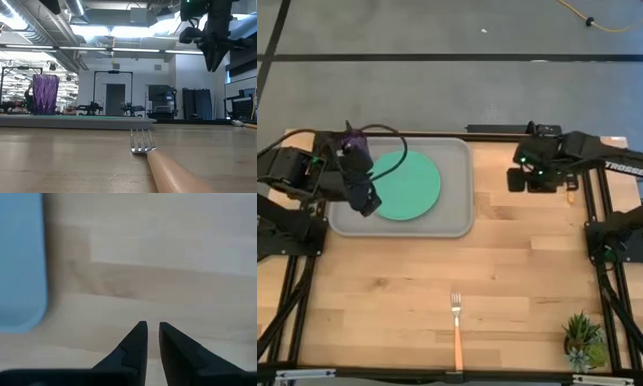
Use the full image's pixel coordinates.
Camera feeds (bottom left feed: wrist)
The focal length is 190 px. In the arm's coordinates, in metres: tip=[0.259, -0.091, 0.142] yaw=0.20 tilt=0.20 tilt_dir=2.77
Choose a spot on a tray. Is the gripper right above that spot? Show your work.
Tray: pixel (1, 279)
Where the gripper would land: (165, 282)
Offset right in the image ≈ -0.251 m
Offset up in the image ≈ -0.002 m
Image right, in the arm's axes = (cos(yaw), sin(yaw)) = (cos(0.20), sin(0.20)) = (0.980, 0.199)
Image up, in the arm's axes = (-sin(yaw), cos(yaw)) = (-0.199, 0.980)
Move = offset right × image right + offset up × image up = -0.251 × (0.980, 0.199) + (-0.002) × (-0.199, 0.980) = (-0.246, -0.052) m
Target = tip + move = (0.259, -0.091) + (-0.246, -0.052) = (0.013, -0.143) m
Length of the move = √((-0.246)² + (-0.052)²) = 0.251 m
Lined up (within 0.02 m)? 0.251 ≥ 0.02, so no
